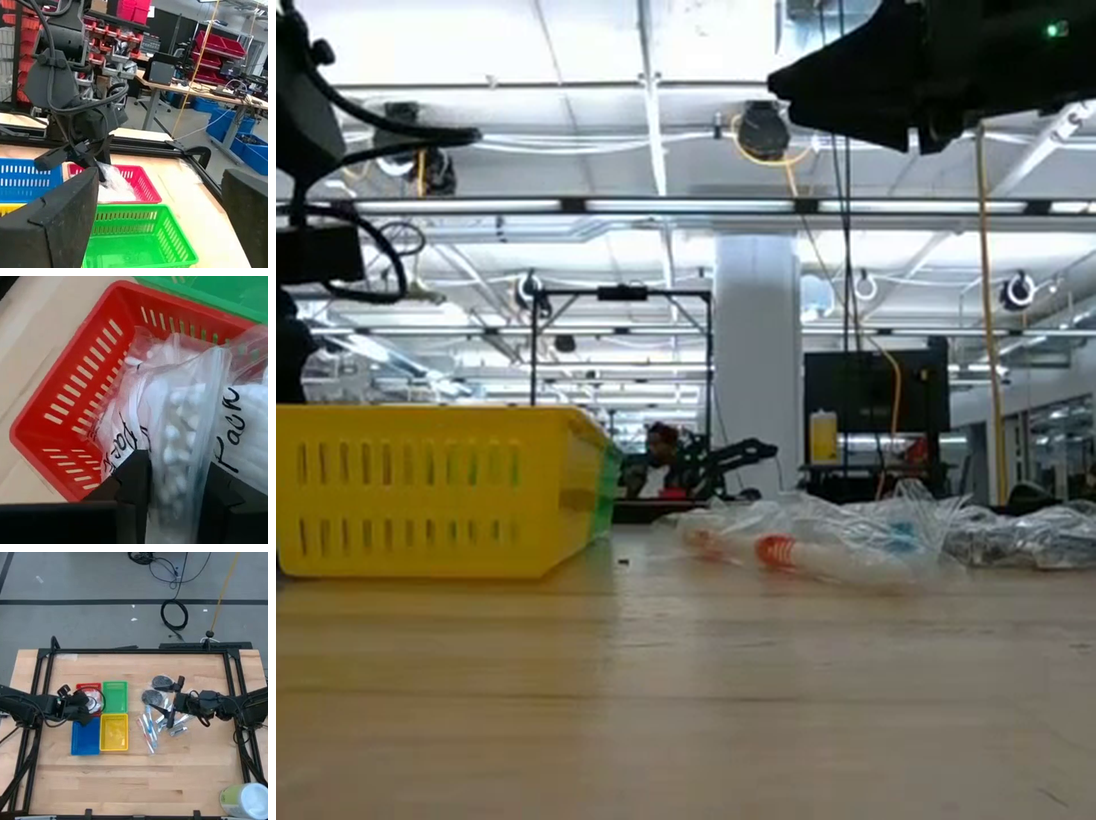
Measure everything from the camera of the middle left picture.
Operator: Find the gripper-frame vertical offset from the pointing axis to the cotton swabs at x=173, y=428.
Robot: Up by 0.022 m
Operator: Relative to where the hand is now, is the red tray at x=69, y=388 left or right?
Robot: Left
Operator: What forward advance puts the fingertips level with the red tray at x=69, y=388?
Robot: 0.048 m
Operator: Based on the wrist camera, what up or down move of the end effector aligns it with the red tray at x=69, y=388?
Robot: Up by 0.019 m
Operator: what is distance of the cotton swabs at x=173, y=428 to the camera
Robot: 0.084 m
